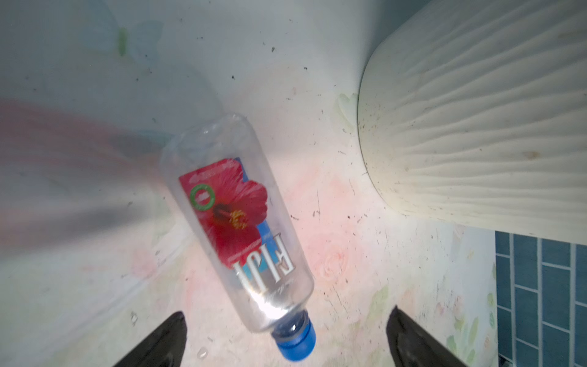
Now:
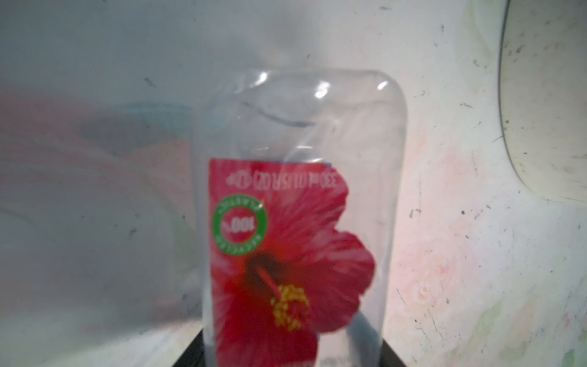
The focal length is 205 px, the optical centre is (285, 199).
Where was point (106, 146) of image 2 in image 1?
[124, 151]
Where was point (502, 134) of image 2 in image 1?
[366, 171]
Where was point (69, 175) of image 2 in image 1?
[98, 164]
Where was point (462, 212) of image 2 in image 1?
[348, 217]
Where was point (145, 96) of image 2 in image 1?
[152, 127]
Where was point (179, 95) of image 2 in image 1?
[171, 129]
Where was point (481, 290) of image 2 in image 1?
[370, 275]
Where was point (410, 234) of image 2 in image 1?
[314, 227]
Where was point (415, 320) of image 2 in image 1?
[324, 293]
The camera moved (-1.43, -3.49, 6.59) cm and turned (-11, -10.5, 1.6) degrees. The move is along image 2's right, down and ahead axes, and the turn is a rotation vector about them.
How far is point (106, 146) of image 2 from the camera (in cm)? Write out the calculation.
In image 1: (124, 151)
Lens distortion: small
With the camera's turn undone = (124, 151) rotated by (11, 10.5, -1.6) degrees = (169, 119)
Shift in x = 169 - 106 = 63 px
Pixels from centre = 169 - 285 = -116 px
Depth = (focal length · move right - pixels from centre · move ahead) / shift = (205 · (-1.43) - (-116) · 6.59) / 63 = (-293.15 - (-764.44)) / 63 = 471.29 / 63 = 7.5 cm
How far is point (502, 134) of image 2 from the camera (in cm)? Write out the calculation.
In image 1: (366, 171)
Lens distortion: small
With the camera's turn undone = (366, 171) rotated by (11, 10.5, -1.6) degrees = (418, 121)
Shift in x = 418 - 502 = -84 px
Pixels from centre = 418 - 285 = 133 px
Depth = (focal length · move right - pixels from centre · move ahead) / shift = (205 · (-1.43) - 133 · 6.59) / (-84) = (-293.15 - 876.47) / (-84) = -1169.62 / (-84) = 13.9 cm
